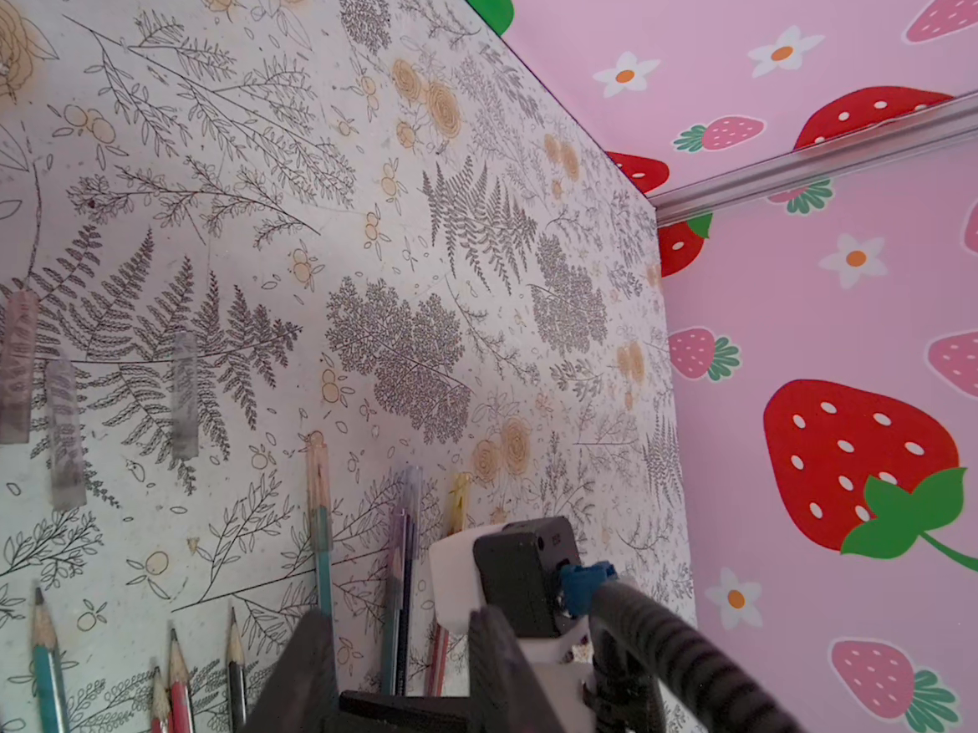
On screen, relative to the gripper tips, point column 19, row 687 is lower.
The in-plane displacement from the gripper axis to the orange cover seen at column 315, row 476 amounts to 4.4 cm left and 10.0 cm down.
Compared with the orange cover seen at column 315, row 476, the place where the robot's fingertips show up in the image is lower.
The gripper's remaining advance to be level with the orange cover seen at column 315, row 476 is 14.3 cm.
